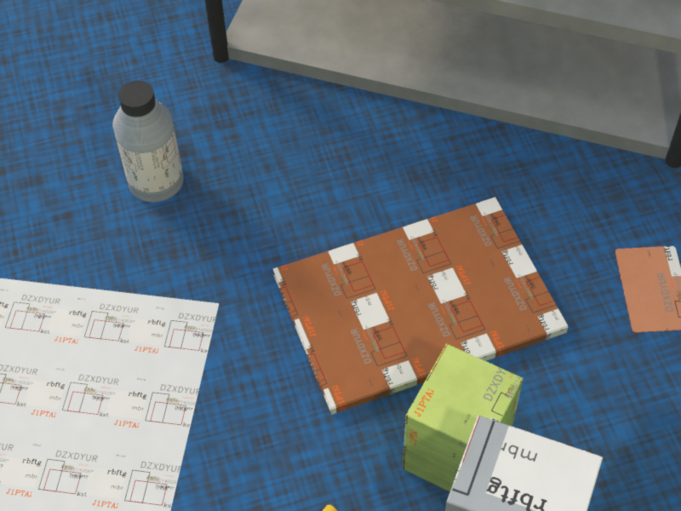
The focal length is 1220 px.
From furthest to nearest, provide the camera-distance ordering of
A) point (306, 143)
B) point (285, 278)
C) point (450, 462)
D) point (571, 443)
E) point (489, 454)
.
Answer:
point (306, 143) > point (285, 278) > point (571, 443) > point (450, 462) > point (489, 454)

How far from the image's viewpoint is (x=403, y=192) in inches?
44.34

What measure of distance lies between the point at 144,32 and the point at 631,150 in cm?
50.1

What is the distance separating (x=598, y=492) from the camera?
958 millimetres

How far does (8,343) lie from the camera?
104.2 cm

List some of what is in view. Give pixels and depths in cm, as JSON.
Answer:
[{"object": "card", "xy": [651, 287], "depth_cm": 106.3}, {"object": "book", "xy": [415, 302], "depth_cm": 104.7}]

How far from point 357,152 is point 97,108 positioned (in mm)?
260

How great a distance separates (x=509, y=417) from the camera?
3.056ft

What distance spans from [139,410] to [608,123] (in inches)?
19.99

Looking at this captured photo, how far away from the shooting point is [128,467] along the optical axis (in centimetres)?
97.7

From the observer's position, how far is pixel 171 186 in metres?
1.117

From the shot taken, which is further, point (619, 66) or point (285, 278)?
point (619, 66)

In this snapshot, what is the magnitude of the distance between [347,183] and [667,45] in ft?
1.014

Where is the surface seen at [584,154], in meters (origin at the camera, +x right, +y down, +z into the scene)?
(0.229, -0.095, 1.148)

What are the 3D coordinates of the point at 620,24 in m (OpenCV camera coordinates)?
(0.237, -0.195, 1.030)

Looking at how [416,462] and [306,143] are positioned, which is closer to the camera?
[416,462]

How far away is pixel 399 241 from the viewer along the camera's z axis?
3.552ft

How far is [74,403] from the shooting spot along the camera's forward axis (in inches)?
39.74
